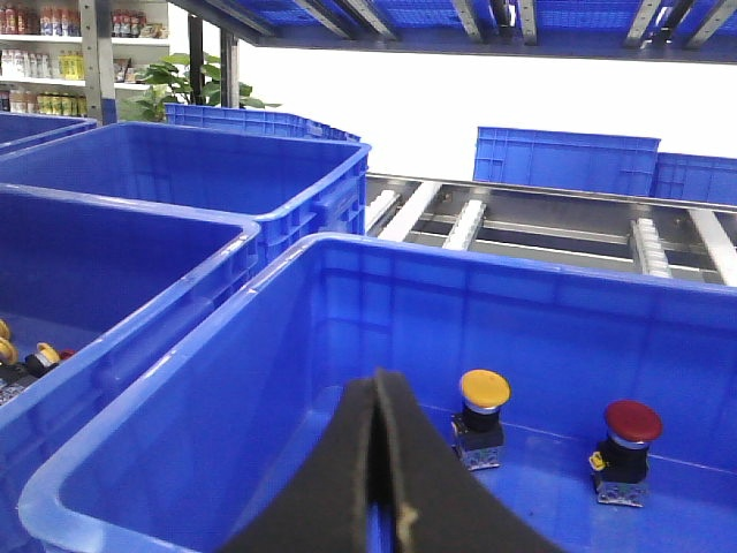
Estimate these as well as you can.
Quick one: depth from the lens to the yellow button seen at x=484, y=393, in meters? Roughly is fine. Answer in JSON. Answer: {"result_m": 0.41}
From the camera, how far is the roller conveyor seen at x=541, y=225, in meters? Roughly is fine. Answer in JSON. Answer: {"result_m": 0.98}
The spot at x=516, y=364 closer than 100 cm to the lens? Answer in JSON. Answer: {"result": true}
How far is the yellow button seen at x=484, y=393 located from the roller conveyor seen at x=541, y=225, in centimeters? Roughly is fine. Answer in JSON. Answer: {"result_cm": 63}
